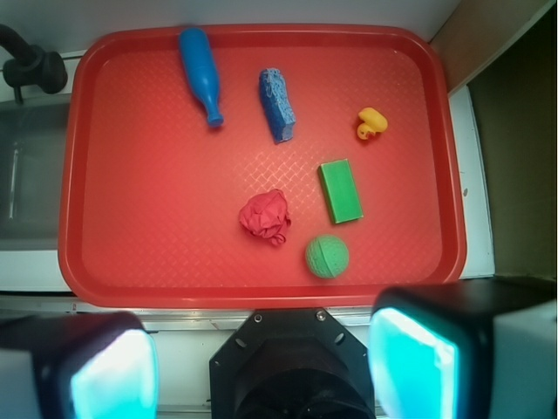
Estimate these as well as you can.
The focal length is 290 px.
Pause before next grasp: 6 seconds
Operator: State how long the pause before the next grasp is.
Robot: 6 seconds
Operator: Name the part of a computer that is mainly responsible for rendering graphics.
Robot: The GPU (graphics card)
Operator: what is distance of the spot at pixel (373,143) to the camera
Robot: approx. 310 millimeters
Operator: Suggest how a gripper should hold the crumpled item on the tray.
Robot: Gently, with a light pinch
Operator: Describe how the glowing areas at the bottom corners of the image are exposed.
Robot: Overexposed, very bright
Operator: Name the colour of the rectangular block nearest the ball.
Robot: Green
